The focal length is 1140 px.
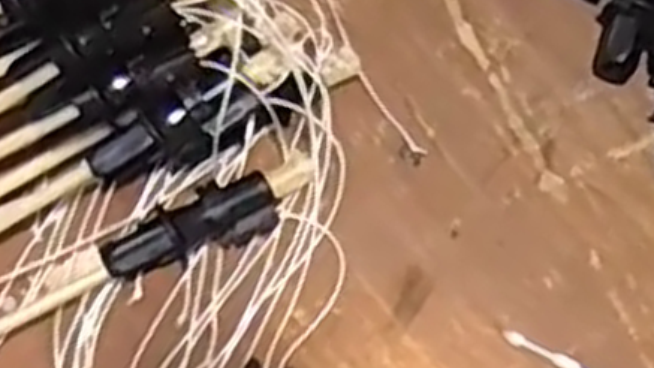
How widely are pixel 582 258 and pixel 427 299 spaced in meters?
0.065

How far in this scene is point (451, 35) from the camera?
0.487m

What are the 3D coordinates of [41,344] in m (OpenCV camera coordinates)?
(-0.105, 0.059, 0.428)

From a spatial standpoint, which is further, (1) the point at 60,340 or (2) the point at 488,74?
(2) the point at 488,74

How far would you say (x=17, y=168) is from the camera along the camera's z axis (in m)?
0.436

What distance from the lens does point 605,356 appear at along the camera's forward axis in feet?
1.426

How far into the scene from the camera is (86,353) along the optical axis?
42.6 cm

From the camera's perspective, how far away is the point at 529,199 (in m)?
0.459

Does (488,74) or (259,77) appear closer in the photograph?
(259,77)

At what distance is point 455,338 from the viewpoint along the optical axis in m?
0.436

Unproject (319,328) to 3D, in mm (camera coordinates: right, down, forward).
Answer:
(-3, 54, 435)

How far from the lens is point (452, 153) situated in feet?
1.525

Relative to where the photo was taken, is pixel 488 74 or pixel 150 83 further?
pixel 488 74

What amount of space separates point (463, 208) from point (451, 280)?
0.031 metres

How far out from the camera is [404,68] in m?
0.478

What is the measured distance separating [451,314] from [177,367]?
0.344 ft

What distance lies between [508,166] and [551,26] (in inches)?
2.72

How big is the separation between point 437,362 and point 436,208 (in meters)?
0.061

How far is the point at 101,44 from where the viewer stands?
1.353ft

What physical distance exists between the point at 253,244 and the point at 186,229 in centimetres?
3.1

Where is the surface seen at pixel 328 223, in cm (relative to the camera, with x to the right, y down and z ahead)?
(0.1, 1.5, 44.6)
